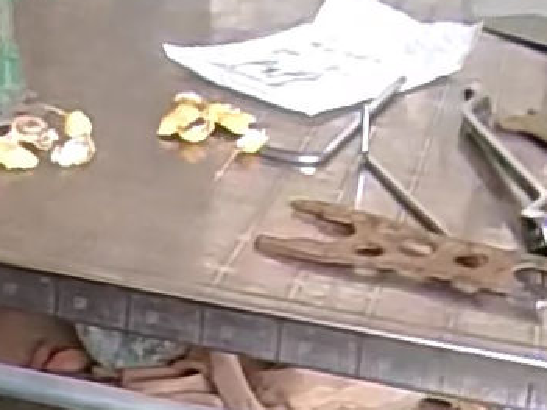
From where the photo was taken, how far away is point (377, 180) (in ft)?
1.637

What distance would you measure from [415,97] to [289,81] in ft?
0.259

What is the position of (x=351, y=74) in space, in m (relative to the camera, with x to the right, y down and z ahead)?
(0.048, -0.080, 0.619)

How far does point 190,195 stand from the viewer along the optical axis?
1.549ft

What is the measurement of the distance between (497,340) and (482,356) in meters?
0.013

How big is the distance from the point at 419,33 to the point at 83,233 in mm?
313

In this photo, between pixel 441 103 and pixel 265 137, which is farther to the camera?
pixel 441 103

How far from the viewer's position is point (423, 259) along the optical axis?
41.6 centimetres

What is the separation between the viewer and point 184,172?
0.503 meters

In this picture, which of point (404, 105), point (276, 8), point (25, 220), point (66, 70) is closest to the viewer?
point (25, 220)

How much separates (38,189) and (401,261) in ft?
0.578

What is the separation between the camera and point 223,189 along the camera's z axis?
1.577 ft

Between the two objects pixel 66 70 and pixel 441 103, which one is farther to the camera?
pixel 66 70

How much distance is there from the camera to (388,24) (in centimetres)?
66.3

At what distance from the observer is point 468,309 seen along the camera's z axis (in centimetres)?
38.8

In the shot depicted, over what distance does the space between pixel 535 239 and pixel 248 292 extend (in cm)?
12.7

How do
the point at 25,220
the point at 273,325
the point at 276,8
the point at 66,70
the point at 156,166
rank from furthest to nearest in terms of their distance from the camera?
the point at 276,8 > the point at 66,70 > the point at 156,166 > the point at 25,220 > the point at 273,325

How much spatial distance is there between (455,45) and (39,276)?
1.163ft

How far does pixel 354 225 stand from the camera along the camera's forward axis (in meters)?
0.442

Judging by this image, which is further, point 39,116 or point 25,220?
point 39,116

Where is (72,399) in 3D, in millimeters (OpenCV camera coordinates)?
(-107, 103, 528)

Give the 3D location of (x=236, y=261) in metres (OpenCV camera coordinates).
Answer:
(-0.016, 0.023, 0.420)

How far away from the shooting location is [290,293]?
1.295ft
